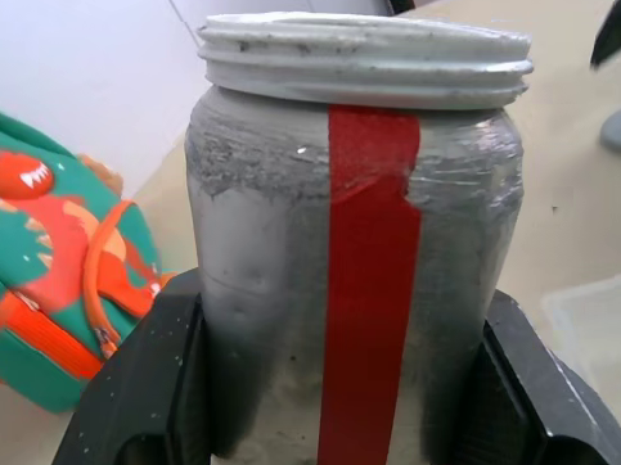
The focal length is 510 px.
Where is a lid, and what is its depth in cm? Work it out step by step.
Position in the image: (395, 62)
Endpoints: (201, 51), (529, 70)
Span in pixels = sqrt((529 - 201)^2 + (70 - 51)^2) = 329 px
Real span ≈ 3.9 cm
Depth = focal length * real span / span in pixels = 510 * 3.9 / 329 = 6.0 cm
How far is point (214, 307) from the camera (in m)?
0.069
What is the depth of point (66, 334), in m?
0.390
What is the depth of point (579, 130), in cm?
40.5
